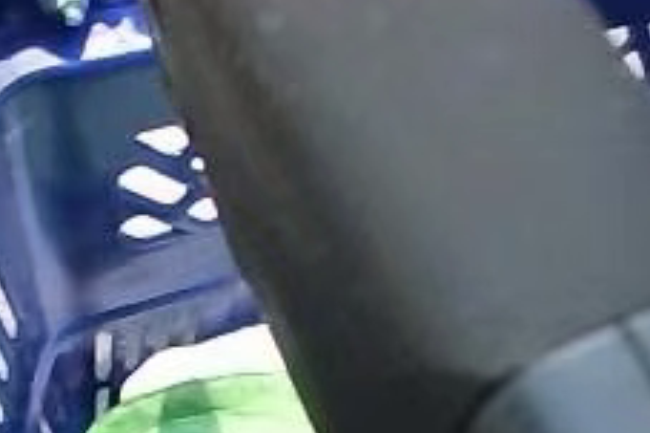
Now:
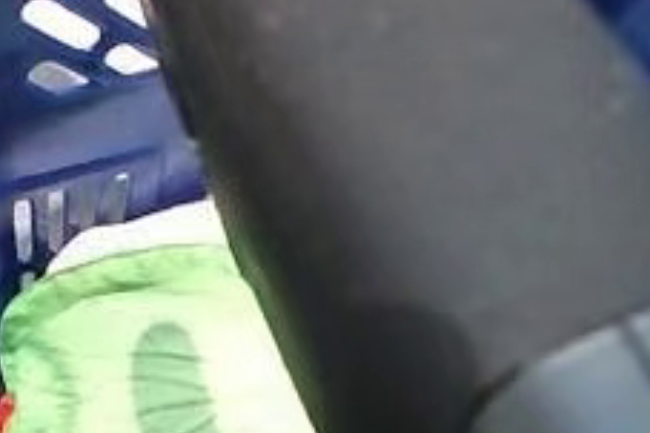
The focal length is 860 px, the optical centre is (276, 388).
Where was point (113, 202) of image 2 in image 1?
[185, 327]
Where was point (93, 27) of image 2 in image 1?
[180, 186]
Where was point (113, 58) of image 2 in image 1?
[194, 210]
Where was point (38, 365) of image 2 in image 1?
out of view
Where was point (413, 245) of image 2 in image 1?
on the gripper
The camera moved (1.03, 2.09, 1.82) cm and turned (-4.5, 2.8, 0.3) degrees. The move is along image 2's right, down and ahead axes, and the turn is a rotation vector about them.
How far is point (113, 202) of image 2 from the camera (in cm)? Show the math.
In image 1: (185, 327)
Lens distortion: small
Corrected for the turn = (185, 327) rotated by (4.5, -2.8, -0.3) degrees = (141, 259)
Disparity in y = 259 - 202 = 57 px
Pixels from centre = 259 - 388 = -129 px
Depth = (focal length * move down - pixels from centre * move ahead) / disparity = (860 * 2.09 - (-129) * 1.82) / 57 = (1797.4 - (-234.78)) / 57 = 2032.18 / 57 = 35.7 cm
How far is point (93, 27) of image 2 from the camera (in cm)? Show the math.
In image 1: (180, 186)
Lens distortion: small
Corrected for the turn = (180, 186) rotated by (4.5, -2.8, -0.3) degrees = (133, 112)
Disparity in y = 112 - 27 = 85 px
Pixels from centre = 112 - 388 = -276 px
Depth = (focal length * move down - pixels from centre * move ahead) / disparity = (860 * 2.09 - (-276) * 1.82) / 85 = (1797.4 - (-502.32)) / 85 = 2299.72 / 85 = 27.1 cm
